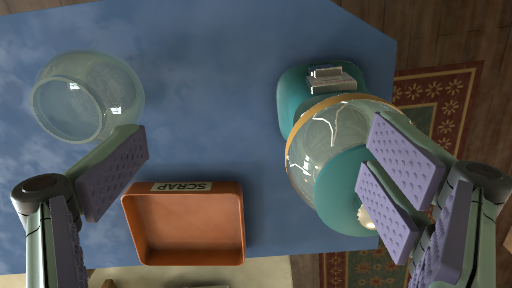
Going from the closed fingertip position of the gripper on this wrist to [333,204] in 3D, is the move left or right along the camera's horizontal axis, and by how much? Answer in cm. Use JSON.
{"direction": "right", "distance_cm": 6.1}

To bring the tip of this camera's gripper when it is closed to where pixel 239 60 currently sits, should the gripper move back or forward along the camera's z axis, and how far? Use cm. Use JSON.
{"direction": "forward", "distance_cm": 25.9}

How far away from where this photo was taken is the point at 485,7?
3.602 ft

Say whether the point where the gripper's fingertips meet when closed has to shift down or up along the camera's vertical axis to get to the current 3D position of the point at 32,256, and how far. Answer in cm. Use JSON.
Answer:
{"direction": "down", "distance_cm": 2.3}

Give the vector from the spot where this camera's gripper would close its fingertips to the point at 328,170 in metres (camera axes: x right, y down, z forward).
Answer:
(0.055, 0.016, 0.076)

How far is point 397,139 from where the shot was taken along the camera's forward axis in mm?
106

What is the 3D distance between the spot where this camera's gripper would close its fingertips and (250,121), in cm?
30.3

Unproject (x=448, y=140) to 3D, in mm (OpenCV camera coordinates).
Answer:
(951, -17, 1358)

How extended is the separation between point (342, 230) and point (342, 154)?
7.1 centimetres

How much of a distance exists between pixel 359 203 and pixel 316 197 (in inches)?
1.30

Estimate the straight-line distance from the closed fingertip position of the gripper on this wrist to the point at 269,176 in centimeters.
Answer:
34.9

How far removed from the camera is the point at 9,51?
0.39 metres

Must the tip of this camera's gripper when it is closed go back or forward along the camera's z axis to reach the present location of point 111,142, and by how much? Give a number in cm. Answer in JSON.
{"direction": "back", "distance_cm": 1.8}

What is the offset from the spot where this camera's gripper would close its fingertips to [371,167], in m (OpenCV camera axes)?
(0.055, 0.007, 0.000)

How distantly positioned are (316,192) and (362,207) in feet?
0.12

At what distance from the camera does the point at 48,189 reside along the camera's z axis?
83 millimetres

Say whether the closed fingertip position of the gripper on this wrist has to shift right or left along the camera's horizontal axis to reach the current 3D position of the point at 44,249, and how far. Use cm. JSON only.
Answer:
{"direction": "left", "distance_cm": 5.0}

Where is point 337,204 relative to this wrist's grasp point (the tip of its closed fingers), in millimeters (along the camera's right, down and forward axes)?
(64, 43, 83)

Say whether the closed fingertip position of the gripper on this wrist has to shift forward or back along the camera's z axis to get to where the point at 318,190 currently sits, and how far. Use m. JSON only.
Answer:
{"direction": "forward", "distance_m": 0.084}

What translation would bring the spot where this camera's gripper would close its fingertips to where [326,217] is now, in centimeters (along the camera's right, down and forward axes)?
(5.8, 5.6, 9.5)
